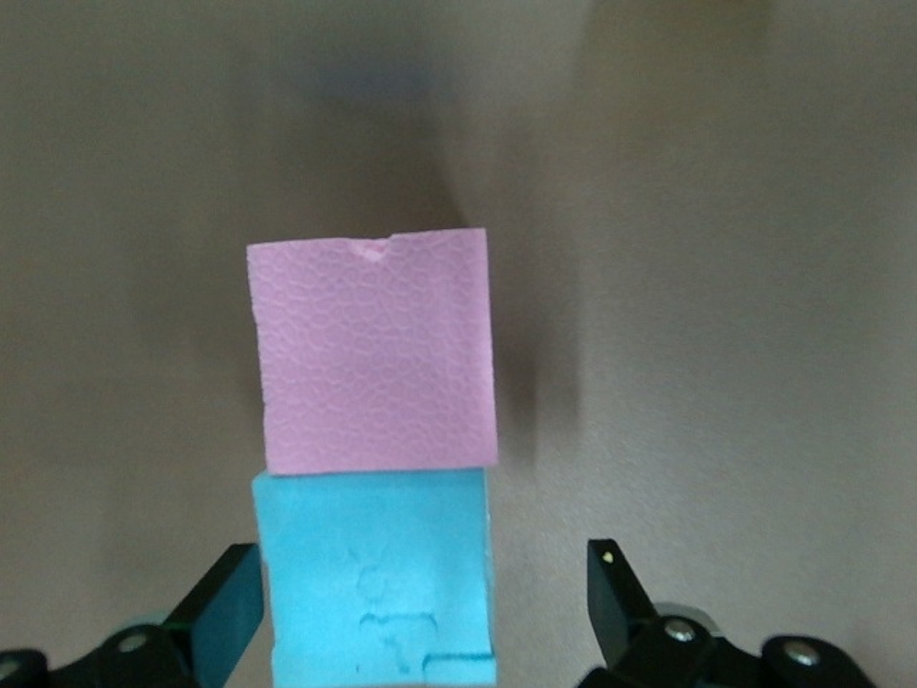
Query: Rejecting the object shown higher in the frame, which of the cyan block at pixel (377, 558) or the pink block at pixel (374, 326) would be chosen?
Result: The cyan block.
Query: If the robot must leave behind whichever item appears nearer the top of the photo, which of the pink block at pixel (374, 326) or the cyan block at pixel (377, 558) does it take?
Result: The cyan block.
